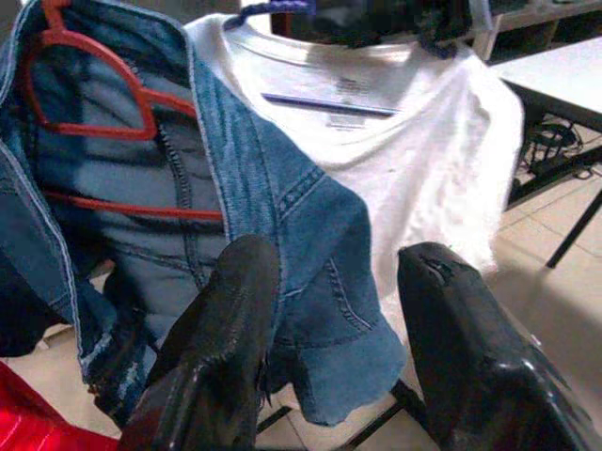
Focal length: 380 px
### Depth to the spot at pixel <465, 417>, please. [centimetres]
6.5 centimetres.

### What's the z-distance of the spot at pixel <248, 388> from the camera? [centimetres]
7.1 centimetres.

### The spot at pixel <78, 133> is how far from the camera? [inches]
9.9 inches.

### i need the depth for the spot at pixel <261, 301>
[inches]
3.2 inches.

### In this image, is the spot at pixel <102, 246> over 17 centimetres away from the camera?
Yes.

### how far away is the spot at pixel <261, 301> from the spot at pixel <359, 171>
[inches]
11.3 inches.

